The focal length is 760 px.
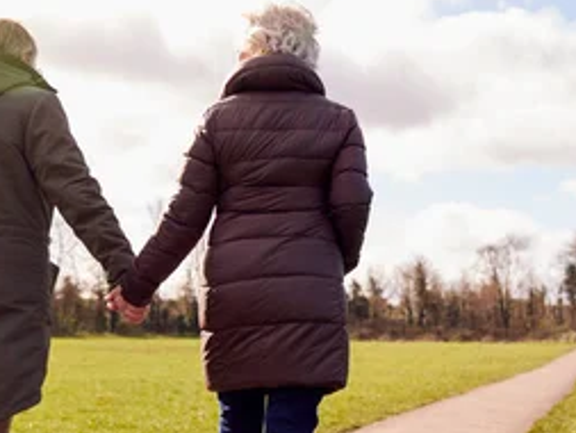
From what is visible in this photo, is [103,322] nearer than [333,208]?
No

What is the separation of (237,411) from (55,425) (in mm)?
7781

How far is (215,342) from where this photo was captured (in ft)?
11.6

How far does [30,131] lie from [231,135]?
3.16 feet

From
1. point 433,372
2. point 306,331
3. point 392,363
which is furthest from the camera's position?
point 392,363

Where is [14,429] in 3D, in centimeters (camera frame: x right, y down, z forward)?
(-338, 272, 1013)

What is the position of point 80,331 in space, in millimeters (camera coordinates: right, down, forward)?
(-19600, 11409, 77780)

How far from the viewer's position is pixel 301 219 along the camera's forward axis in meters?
3.47

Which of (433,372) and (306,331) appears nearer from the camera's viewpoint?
(306,331)

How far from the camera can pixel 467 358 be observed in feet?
110

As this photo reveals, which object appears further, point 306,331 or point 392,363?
point 392,363

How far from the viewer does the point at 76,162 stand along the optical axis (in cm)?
380

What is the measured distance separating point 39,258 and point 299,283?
51.3 inches

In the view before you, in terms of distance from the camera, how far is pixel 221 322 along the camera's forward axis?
3484 mm

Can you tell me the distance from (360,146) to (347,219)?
34 cm

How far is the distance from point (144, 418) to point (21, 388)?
25.8 ft

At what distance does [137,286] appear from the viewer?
3.65 metres

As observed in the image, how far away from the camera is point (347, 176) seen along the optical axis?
3.46 meters

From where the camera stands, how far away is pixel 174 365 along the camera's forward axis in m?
26.6

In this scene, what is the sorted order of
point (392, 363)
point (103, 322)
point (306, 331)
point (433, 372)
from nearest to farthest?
point (306, 331)
point (433, 372)
point (392, 363)
point (103, 322)

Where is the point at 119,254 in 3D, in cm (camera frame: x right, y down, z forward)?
(-75, 19, 370)

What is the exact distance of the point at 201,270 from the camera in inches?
138

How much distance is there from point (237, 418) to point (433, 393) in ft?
38.1
